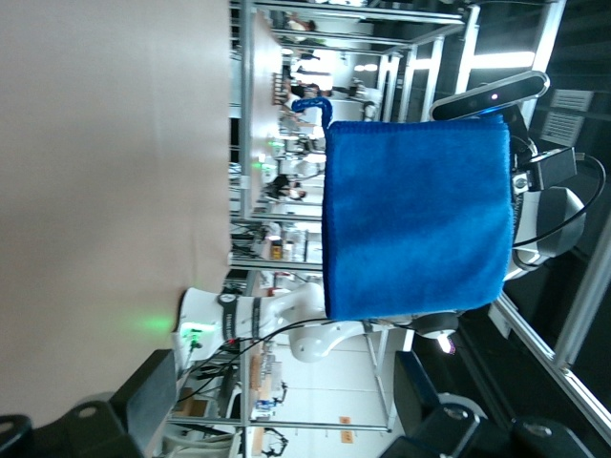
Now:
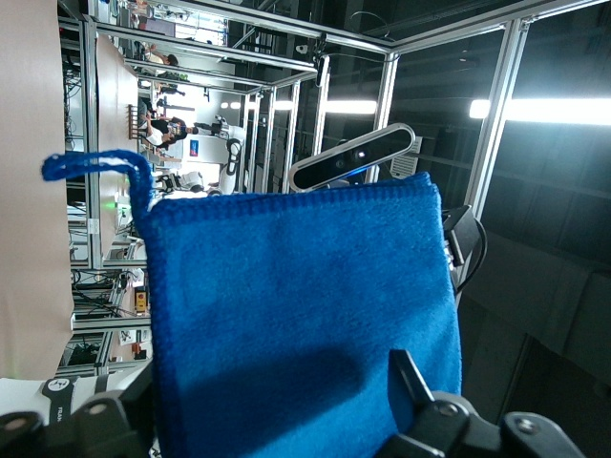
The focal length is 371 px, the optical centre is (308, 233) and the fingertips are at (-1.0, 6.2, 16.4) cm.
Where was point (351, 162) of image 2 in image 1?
[484, 103]
